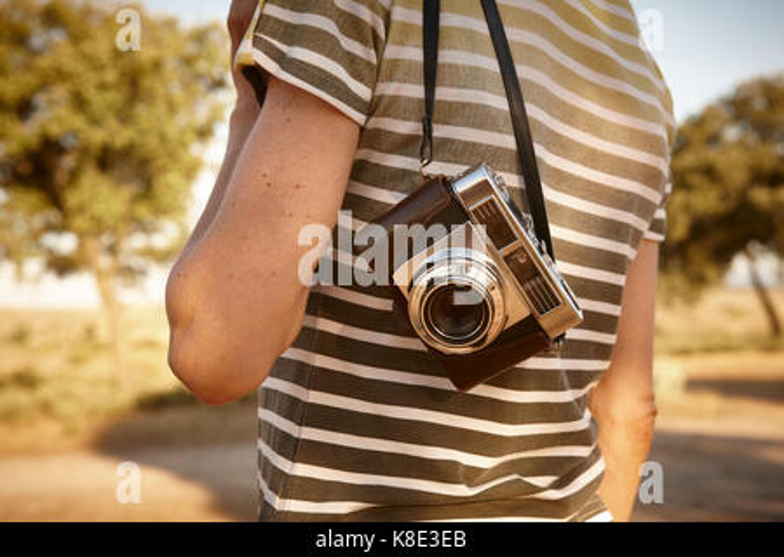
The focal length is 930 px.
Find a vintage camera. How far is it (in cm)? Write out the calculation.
Position in the image: (476, 277)
Endpoints: (425, 181), (520, 361)
Apparent size = √((520 − 425)² + (361 − 181)²) = 204 px
Real size ≈ 12.3 cm
Distance = focal length × real size ÷ apparent size = 930 × 12.3 ÷ 204 = 56.1 cm
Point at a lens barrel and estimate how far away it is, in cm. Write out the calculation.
Position in the image: (457, 301)
Endpoints: (455, 249), (459, 352)
Apparent size = √((459 − 455)² + (352 − 249)²) = 103 px
Real size ≈ 6.2 cm
Distance = focal length × real size ÷ apparent size = 930 × 6.2 ÷ 103 = 56.0 cm
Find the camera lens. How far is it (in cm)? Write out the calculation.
Position in the image: (457, 314)
Endpoints: (425, 303), (488, 321)
Apparent size = √((488 − 425)² + (321 − 303)²) = 66 px
Real size ≈ 4.0 cm
Distance = focal length × real size ÷ apparent size = 930 × 4.0 ÷ 66 = 56.4 cm
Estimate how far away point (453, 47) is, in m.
0.56
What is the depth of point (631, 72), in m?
0.67
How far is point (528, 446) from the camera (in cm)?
60.9
